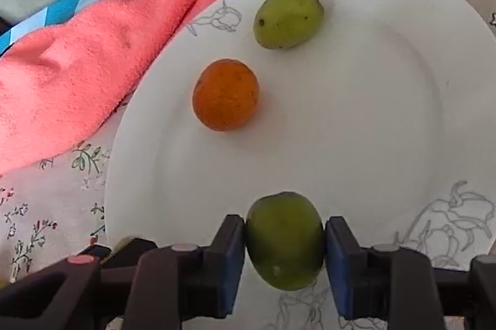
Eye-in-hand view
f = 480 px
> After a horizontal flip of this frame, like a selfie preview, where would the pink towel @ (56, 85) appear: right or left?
right
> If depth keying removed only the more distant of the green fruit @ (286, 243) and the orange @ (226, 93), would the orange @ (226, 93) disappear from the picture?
yes
